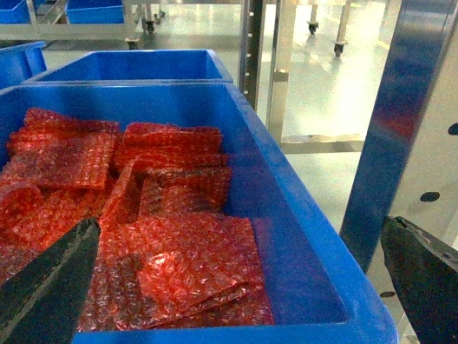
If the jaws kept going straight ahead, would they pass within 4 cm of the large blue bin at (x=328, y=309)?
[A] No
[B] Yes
A
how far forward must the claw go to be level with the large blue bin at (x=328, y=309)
1.9 cm.
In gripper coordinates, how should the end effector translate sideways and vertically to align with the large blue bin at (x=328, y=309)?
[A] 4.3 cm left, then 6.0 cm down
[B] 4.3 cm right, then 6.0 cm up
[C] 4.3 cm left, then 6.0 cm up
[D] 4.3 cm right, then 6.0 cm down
D
